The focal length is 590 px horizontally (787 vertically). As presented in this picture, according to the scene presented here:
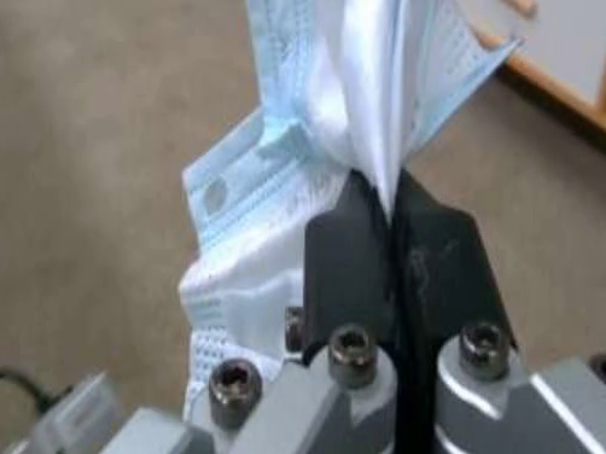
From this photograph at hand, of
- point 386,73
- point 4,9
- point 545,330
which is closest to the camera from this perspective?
point 386,73

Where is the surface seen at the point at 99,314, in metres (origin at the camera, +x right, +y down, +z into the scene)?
(-0.316, 0.102, 0.935)

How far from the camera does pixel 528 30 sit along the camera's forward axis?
116.1 cm

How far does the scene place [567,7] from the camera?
107.7 cm

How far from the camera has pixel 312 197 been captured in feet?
0.457

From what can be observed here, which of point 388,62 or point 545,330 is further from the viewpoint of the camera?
point 545,330

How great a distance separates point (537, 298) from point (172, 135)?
30.44 inches

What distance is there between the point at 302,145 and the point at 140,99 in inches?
50.77

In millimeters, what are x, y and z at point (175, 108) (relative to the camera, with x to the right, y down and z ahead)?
(-287, -204, 1342)

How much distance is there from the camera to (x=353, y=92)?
0.125 meters

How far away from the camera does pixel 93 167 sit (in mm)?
1181

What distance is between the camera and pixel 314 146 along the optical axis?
0.454 ft

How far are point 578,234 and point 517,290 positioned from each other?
203 mm

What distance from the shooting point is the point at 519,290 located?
0.999 m

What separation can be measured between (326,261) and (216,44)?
1.512 metres

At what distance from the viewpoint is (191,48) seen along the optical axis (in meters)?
1.530

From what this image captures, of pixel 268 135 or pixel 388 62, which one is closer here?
pixel 388 62

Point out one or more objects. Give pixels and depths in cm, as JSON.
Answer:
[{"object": "crumpled white-and-blue face mask", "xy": [350, 33], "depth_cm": 12.6}]
